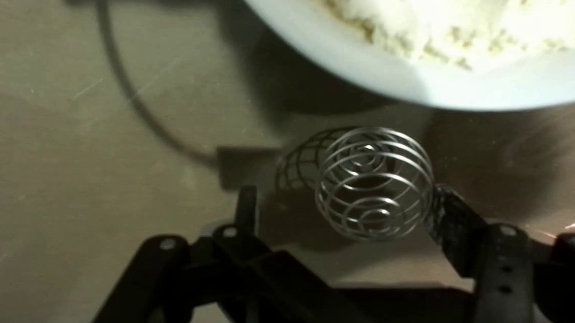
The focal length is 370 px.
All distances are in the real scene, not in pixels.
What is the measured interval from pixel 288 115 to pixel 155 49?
0.230ft

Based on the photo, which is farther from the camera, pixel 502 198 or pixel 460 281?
pixel 460 281

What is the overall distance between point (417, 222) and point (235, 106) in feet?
0.387

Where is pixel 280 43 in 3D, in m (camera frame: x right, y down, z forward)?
(-0.003, -0.053, 0.169)

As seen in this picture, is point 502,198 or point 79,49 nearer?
point 79,49

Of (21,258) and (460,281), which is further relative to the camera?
(21,258)

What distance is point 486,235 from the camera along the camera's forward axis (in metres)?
0.121

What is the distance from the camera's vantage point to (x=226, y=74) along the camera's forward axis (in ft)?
0.585

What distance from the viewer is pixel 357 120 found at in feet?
0.608

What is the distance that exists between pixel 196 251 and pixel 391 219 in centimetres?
12.5

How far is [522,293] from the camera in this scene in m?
0.087

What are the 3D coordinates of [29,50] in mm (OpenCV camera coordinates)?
(-127, -55, 180)

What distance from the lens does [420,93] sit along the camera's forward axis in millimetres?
106

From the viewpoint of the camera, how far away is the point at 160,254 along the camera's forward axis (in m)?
0.104

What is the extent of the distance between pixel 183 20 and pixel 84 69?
5.9 cm

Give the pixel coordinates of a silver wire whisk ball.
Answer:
(374, 184)

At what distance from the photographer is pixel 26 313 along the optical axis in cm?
30.5

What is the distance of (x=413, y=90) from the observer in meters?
0.106
